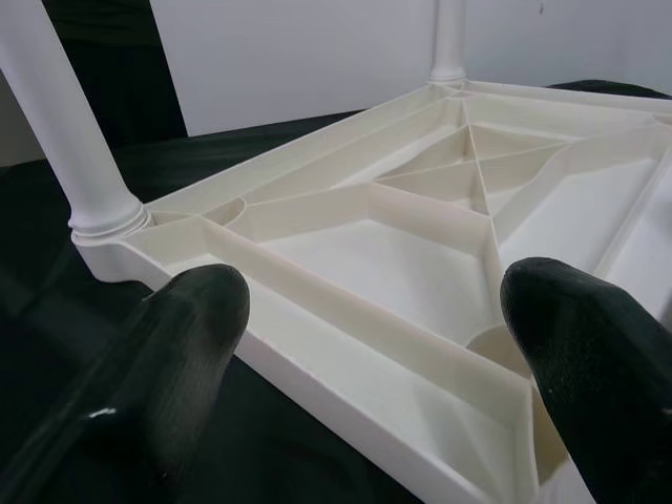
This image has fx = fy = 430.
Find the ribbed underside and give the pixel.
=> (389, 264)
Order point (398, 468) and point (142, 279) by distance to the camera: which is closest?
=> Point (398, 468)
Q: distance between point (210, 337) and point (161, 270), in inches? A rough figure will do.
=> 5 inches
